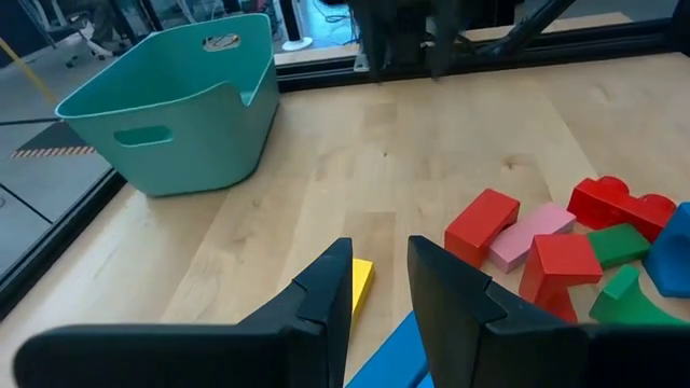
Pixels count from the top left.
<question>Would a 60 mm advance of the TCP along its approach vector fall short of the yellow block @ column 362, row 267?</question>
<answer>yes</answer>
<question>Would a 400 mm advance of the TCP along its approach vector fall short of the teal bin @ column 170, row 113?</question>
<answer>no</answer>
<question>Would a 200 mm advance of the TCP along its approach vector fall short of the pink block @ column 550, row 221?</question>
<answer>no</answer>
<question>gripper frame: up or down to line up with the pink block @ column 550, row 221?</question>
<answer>down</answer>
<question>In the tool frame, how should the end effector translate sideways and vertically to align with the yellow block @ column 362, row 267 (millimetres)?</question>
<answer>right: 1 mm, down: 89 mm</answer>
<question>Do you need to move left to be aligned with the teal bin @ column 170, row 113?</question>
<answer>yes</answer>
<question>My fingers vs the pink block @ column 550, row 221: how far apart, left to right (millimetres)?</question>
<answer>right: 151 mm</answer>
